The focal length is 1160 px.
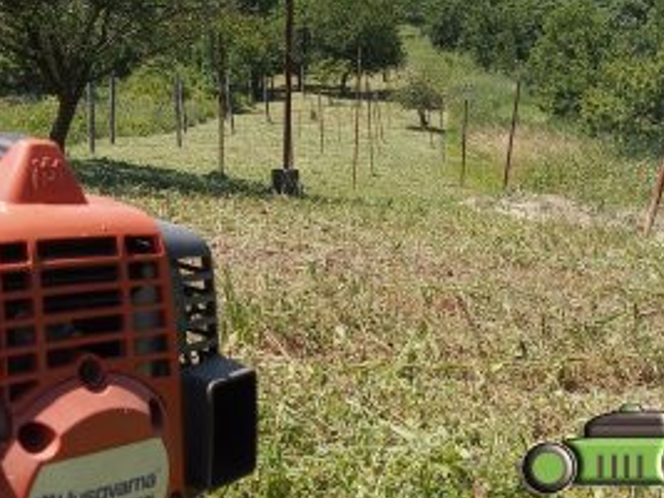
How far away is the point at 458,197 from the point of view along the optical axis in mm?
16815

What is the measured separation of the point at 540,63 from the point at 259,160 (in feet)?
73.6

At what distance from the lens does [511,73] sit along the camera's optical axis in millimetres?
47282

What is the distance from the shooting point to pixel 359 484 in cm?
289

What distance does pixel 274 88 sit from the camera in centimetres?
4210

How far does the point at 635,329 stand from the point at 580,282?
143cm

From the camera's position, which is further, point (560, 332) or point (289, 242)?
point (289, 242)

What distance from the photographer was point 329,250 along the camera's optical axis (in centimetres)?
679

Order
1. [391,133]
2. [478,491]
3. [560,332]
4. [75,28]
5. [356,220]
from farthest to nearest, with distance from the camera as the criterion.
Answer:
[391,133] → [75,28] → [356,220] → [560,332] → [478,491]

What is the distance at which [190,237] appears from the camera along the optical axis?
2178mm

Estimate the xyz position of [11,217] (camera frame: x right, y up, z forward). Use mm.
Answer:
(-478, 47, 1782)

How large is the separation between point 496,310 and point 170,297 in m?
3.18

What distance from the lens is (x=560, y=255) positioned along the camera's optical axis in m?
7.25

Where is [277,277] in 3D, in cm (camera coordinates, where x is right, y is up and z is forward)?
(-25, -13, 552)

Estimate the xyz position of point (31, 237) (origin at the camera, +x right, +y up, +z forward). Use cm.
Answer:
(-45, 2, 177)

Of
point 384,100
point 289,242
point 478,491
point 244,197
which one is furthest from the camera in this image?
point 384,100

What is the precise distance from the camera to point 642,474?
10.3 feet

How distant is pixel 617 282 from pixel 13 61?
16676 mm

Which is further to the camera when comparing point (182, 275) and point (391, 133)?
point (391, 133)

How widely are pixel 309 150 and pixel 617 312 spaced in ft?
65.0

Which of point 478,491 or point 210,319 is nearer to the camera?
point 210,319

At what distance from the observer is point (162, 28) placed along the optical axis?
17.5 m

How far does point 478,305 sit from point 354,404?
5.58 feet
